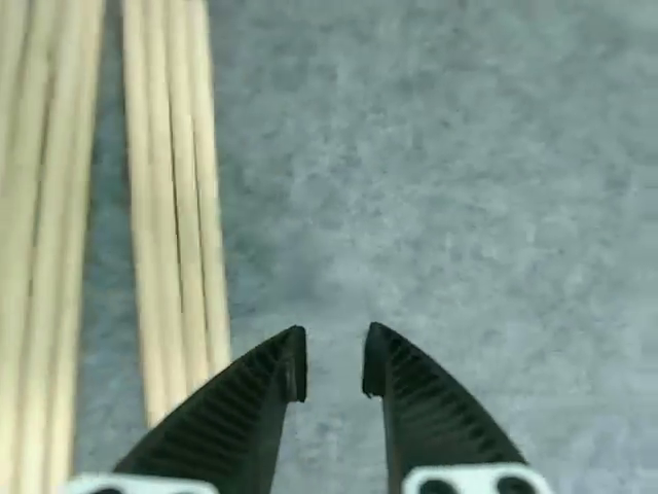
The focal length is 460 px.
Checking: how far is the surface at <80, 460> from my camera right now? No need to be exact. 127mm
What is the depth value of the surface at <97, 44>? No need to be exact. 125mm
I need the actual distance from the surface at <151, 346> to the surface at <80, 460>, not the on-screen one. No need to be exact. 37mm
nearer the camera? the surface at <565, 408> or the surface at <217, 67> The surface at <217, 67>
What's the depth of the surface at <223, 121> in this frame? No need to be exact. 137mm
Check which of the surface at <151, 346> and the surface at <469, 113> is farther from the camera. The surface at <469, 113>
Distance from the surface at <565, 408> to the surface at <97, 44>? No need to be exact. 191mm
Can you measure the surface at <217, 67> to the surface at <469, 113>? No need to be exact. 84mm
